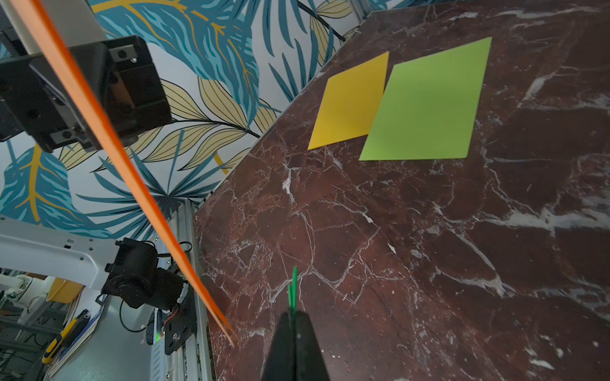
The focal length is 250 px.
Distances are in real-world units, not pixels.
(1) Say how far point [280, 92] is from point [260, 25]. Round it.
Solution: Estimated: 17 cm.
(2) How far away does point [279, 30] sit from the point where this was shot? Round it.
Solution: Roughly 67 cm from the viewpoint.
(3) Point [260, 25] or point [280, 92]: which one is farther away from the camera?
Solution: The farther one is point [280, 92].
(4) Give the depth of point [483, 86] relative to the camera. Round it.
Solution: About 36 cm from the camera.
